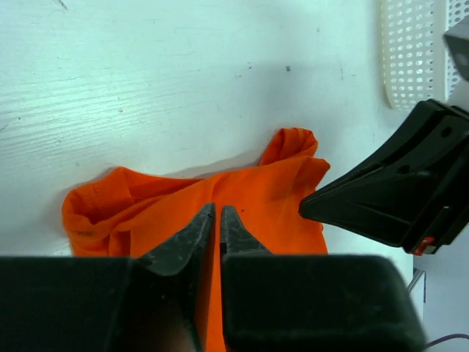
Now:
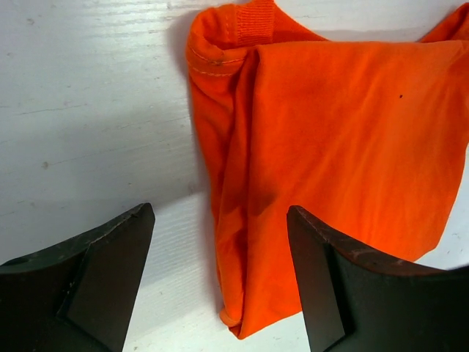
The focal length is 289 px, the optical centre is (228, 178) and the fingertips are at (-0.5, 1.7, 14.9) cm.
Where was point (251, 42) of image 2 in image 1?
[113, 205]
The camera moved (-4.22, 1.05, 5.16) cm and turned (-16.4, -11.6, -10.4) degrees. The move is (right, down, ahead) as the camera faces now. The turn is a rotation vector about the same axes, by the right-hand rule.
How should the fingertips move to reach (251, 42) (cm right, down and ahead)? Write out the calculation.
Same point in image 1: (113, 205)
Lens distortion: small
Without the rotation = (113, 205) rotated by (16.4, 11.6, 10.4) degrees = (179, 107)
Shift in x = 179 − 251 = -72 px
Pixels from centre = 179 − 228 = -49 px
Depth = (focal length × move right − pixels from centre × move ahead) / shift = (289 × (-4.22) − (-49) × 5.16) / (-72) = (-1219.58 − (-252.84)) / (-72) = -966.74 / (-72) = 13.4 cm
Right of the camera = (x − centre x) × depth / focal length = (251 − 228) × 13.4 / 289 = 1.1 cm
Down from the camera = (y − centre y) × depth / focal length = (42 − 178) × 13.4 / 289 = -6.3 cm
Offset = (right, down, depth) − fingertips = (1.1, -6.3, 13.4) − (-0.5, 1.7, 14.9) = (1.6, -8.0, -1.5) cm
Between the fingers? no
